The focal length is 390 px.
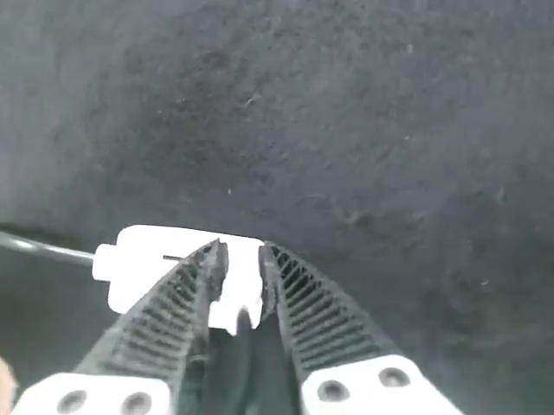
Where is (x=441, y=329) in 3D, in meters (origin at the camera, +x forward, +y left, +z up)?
(0.142, -0.056, -0.044)

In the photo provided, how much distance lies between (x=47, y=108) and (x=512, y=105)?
15.9cm

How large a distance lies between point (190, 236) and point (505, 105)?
117 mm

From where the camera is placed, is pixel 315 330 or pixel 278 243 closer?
pixel 315 330

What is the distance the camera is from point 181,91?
13.3 centimetres

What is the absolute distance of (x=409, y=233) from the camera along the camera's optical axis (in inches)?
5.43

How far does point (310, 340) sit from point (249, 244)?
56mm

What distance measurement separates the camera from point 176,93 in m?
0.134

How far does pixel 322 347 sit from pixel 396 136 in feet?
0.259

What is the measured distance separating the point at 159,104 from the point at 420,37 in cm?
9.0

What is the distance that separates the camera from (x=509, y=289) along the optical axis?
0.140 metres

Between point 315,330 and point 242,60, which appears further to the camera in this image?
point 242,60

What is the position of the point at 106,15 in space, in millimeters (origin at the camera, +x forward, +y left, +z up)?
(129, 59, 64)

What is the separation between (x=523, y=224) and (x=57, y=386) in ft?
0.472

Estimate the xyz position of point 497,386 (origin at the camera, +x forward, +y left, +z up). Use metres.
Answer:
(0.144, -0.078, -0.066)

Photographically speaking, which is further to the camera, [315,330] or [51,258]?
[51,258]

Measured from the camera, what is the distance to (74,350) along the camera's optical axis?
0.147 m

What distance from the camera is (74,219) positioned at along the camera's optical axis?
0.140 metres

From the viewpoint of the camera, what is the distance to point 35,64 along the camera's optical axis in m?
0.132

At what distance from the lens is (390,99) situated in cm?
13.2

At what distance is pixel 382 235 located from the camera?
0.138m
